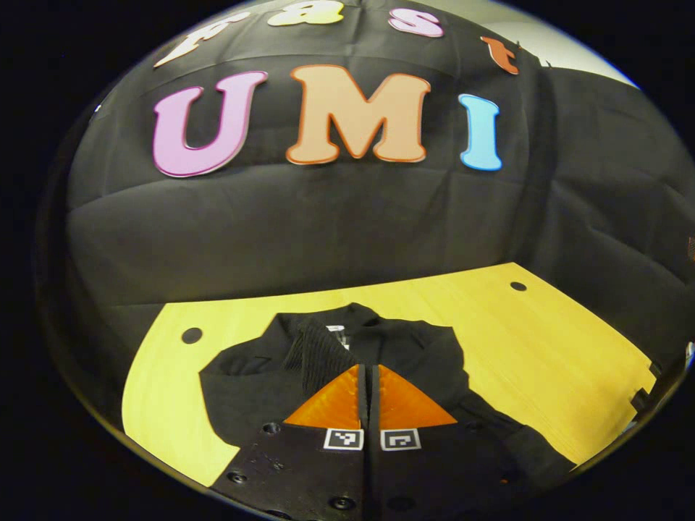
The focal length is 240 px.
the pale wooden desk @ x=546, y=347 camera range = 31.3 centimetres.
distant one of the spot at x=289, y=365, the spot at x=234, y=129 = The spot at x=234, y=129.
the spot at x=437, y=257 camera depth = 63.8 centimetres.
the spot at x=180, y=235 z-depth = 46.3 centimetres.
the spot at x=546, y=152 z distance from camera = 51.2 centimetres.
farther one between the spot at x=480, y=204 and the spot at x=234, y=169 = The spot at x=480, y=204.
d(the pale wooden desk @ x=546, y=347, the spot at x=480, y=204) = 48.3 centimetres.
